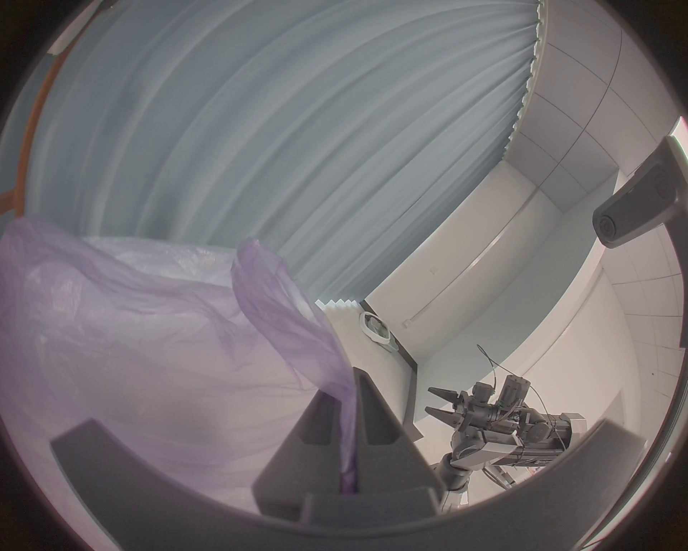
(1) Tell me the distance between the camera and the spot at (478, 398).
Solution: Approximately 0.9 ft.
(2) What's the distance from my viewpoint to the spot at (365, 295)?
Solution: It's about 6.5 ft away.
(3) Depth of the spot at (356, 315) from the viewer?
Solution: The depth is 5.8 ft.
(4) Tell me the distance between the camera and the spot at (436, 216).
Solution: Around 4.9 ft.
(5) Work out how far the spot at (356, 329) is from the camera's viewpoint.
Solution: It's roughly 5.1 ft from the lens.
